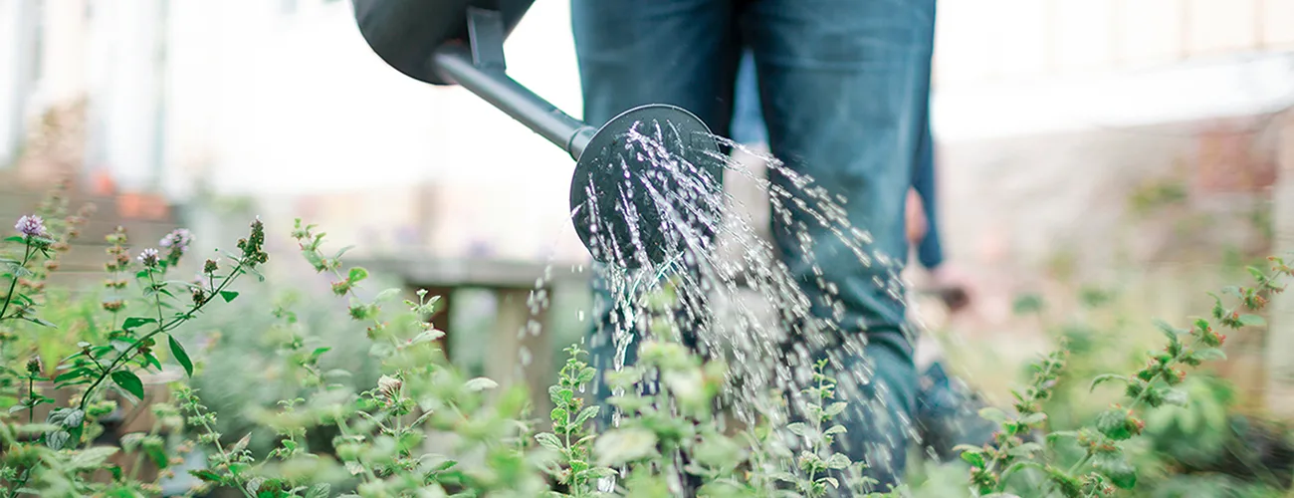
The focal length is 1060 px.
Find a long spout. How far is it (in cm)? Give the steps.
Position in the image: (513, 100)
Opposite edges: (435, 52), (587, 145)
Size in the image = sqrt((587 - 435)^2 + (145 - 52)^2) = 178 px
Real size ≈ 17.5 cm
Distance = focal length * real size / size in the image = 1060 * 17.5 / 178 = 104.2 cm
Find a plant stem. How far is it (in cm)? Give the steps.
Position in the image: (156, 332)
Opposite edges: (78, 405), (242, 268)
Size in the image = sqrt((242 - 78)^2 + (405 - 268)^2) = 214 px
Real size ≈ 17.5 cm
Distance = focal length * real size / size in the image = 1060 * 17.5 / 214 = 86.7 cm
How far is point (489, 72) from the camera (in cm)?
106.7
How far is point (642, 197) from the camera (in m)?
0.967
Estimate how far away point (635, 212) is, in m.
0.966
